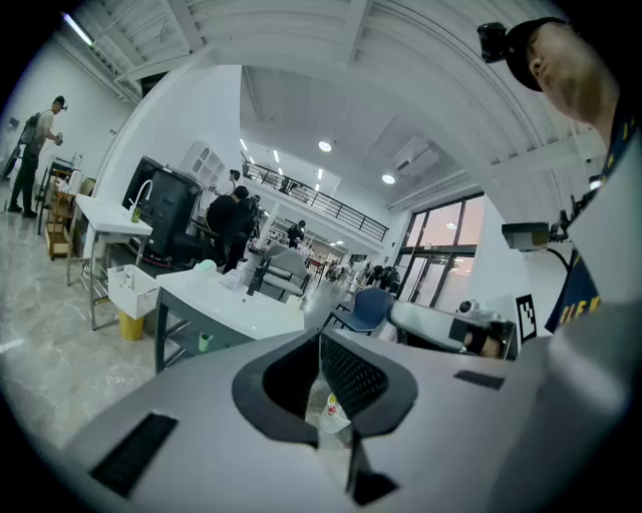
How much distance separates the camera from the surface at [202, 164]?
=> 218.8 cm.
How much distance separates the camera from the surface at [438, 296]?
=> 334.1 cm.
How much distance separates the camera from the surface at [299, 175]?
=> 766.0 cm.
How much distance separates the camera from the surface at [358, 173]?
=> 632.2 cm.
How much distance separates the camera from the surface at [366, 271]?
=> 611.3 cm.
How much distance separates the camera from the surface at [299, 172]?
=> 753.6 cm.
